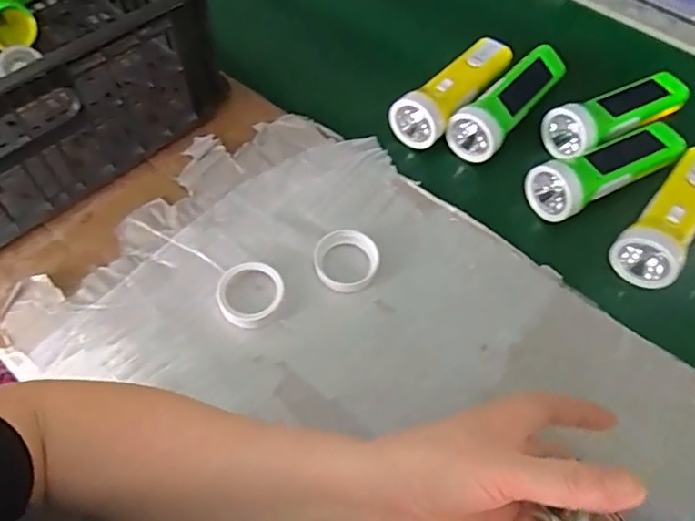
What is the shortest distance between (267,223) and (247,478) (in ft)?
0.814

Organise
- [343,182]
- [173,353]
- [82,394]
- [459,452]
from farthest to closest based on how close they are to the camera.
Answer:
[343,182] > [173,353] > [82,394] > [459,452]

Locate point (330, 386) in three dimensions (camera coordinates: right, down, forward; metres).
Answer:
(-0.013, 0.095, 0.423)

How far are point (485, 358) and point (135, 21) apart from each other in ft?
1.220

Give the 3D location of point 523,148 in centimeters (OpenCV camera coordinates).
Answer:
(17.0, -10.8, 54.1)

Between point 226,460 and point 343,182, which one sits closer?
point 226,460

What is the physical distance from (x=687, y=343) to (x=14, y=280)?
0.589 m

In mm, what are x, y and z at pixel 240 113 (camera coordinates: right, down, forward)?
(-106, -145, 554)

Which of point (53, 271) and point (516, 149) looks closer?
point (53, 271)

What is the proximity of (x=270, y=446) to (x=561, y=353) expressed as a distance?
9.53 inches

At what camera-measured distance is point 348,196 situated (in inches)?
19.87

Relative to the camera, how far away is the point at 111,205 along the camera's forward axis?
0.499 m

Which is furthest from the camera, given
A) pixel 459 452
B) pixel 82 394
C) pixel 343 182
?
pixel 343 182

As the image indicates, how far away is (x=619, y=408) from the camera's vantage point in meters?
0.410

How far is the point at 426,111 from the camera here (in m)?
0.531

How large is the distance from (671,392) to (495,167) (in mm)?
255

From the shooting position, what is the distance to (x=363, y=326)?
447 millimetres

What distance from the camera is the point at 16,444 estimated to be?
27.3cm

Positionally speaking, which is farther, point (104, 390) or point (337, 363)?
point (337, 363)

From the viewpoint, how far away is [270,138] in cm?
53.9

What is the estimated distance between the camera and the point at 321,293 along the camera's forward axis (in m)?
0.460

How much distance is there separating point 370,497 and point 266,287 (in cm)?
22.2

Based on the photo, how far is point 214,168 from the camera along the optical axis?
20.37 inches
